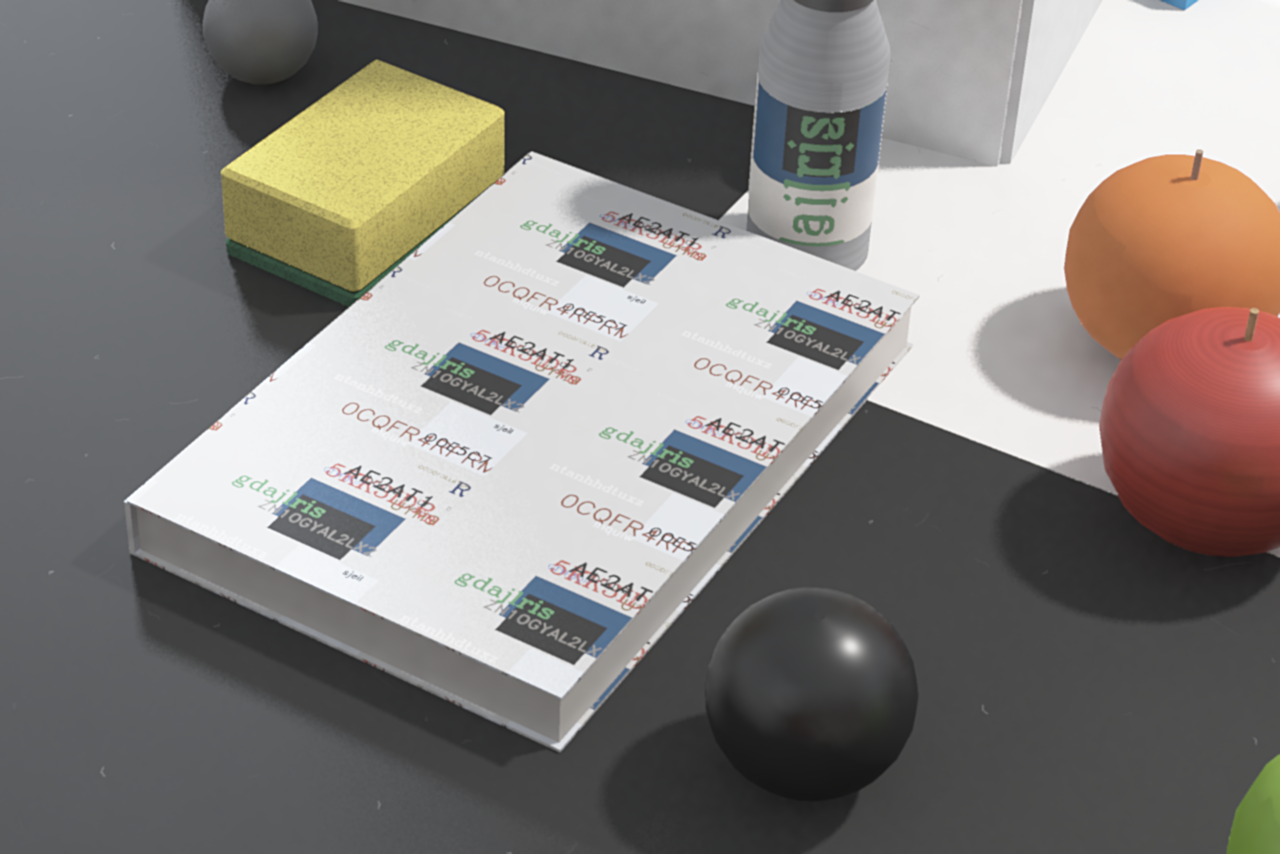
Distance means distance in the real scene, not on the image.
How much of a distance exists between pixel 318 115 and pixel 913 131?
215 mm

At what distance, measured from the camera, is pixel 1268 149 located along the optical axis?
3.296ft

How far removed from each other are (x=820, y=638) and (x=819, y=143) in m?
0.231

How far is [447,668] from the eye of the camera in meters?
0.768

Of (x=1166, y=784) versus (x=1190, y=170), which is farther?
(x=1190, y=170)

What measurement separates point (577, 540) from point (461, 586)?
0.038m

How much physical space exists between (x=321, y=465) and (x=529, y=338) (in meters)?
0.087

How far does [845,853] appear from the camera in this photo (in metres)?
0.734

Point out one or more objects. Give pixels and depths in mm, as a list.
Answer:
- book (527, 443): 827 mm

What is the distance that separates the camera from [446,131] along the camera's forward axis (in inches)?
36.66

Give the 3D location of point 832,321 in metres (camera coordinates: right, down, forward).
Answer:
(0.061, -0.033, 0.880)

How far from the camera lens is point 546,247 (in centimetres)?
90.5

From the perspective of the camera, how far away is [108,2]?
105.4 centimetres

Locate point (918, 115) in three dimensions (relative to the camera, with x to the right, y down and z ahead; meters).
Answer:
(0.099, -0.111, 0.990)

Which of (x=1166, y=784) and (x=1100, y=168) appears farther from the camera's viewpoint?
(x=1100, y=168)

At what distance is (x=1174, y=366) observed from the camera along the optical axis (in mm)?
798

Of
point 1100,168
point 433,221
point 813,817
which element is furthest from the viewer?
point 1100,168

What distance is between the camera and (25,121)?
0.989 meters
